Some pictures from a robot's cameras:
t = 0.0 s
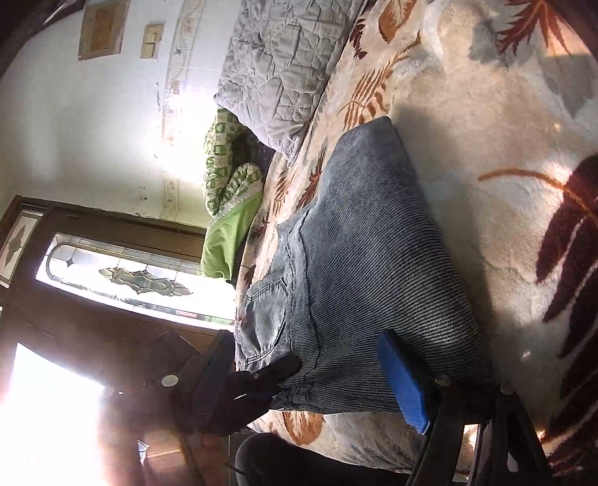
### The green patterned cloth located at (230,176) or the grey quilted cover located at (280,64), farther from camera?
That's the green patterned cloth.

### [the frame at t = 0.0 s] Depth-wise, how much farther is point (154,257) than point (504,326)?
I'd say 111.5 centimetres.

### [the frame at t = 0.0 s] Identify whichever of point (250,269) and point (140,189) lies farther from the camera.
Point (140,189) is farther.

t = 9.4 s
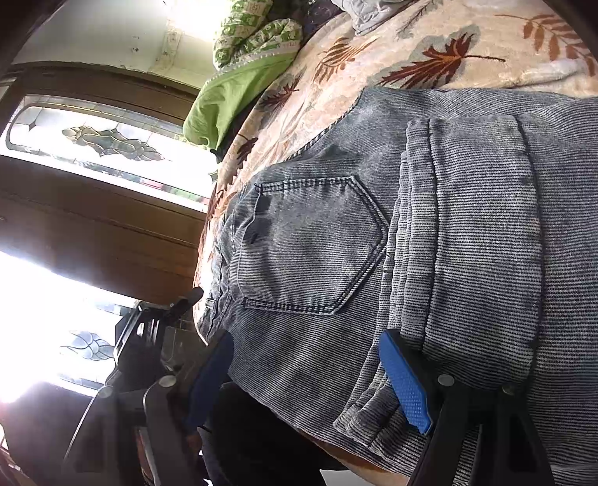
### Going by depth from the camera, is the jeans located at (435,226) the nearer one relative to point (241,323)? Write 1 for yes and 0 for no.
1

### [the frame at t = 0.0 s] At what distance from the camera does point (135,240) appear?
Estimated at 117.8 centimetres.

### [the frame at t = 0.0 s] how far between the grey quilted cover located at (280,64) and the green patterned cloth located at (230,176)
Roughly 45.1 centimetres.

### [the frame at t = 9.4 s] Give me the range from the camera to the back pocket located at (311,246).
Maybe 16.8 centimetres.

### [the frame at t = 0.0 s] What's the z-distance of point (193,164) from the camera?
Roughly 112.3 centimetres.

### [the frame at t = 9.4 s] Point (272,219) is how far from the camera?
20.3 centimetres from the camera.

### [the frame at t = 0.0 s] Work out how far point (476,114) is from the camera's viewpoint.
Close to 8.4 centimetres.

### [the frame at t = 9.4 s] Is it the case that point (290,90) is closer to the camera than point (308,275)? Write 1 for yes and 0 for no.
0

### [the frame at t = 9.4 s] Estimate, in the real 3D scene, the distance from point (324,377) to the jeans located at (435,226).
Around 10.2 centimetres, point to point.

